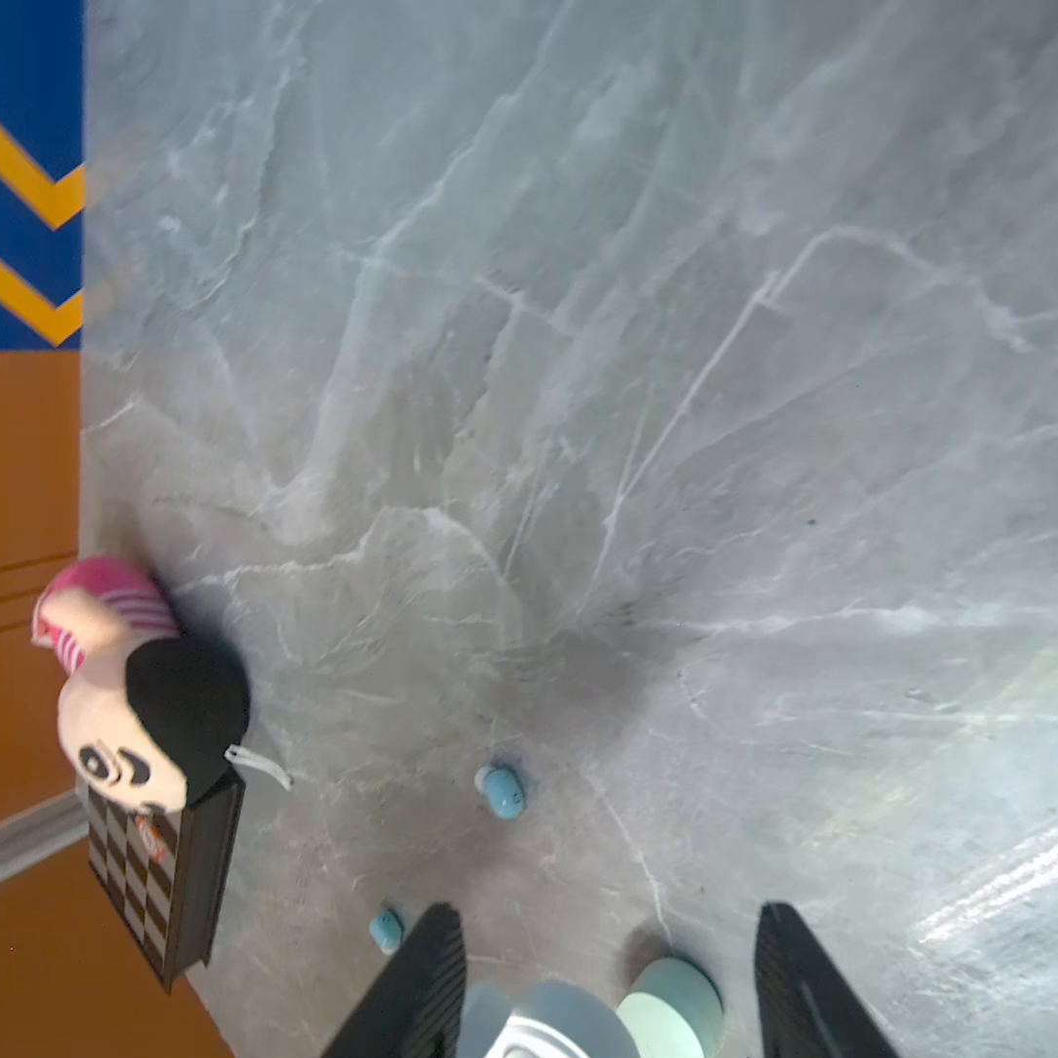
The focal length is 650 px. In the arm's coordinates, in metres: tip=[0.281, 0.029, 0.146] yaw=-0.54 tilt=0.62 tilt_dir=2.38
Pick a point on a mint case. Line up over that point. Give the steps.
Mint case: at (672, 1030)
Where the gripper would land: (857, 608)
Error right in the image ≈ -0.043 m
Error up in the image ≈ -0.169 m
Image right, in the arm's axes = (cos(yaw), sin(yaw)) = (cos(-0.54), sin(-0.54)) = (0.858, -0.514)
Image up, in the arm's axes = (-sin(yaw), cos(yaw)) = (0.514, 0.858)
Move = error right × image right + error up × image up = -0.043 × (0.858, -0.514) + (-0.169) × (0.514, 0.858) = (-0.124, -0.123) m
Goal = tip + move = (0.281, 0.029) + (-0.124, -0.123) = (0.157, -0.094) m
Length of the move = √((-0.124)² + (-0.123)²) = 0.175 m
Lined up before moving (within 0.02 m)? 0.175 ≥ 0.02, so no
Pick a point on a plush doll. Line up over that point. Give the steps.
Plush doll: at (143, 695)
Where the gripper would land: (857, 608)
Error right in the image ≈ -0.374 m
Error up in the image ≈ -0.118 m
Image right, in the arm's axes = (cos(yaw), sin(yaw)) = (cos(-0.54), sin(-0.54)) = (0.858, -0.514)
Image up, in the arm's axes = (-sin(yaw), cos(yaw)) = (0.514, 0.858)
Move = error right × image right + error up × image up = -0.374 × (0.858, -0.514) + (-0.118) × (0.514, 0.858) = (-0.382, 0.091) m
Goal = tip + move = (0.281, 0.029) + (-0.382, 0.091) = (-0.101, 0.120) m
Length of the move = √((-0.382)² + 0.091²) = 0.393 m
Lined up before moving (within 0.02 m)? 0.393 ≥ 0.02, so no
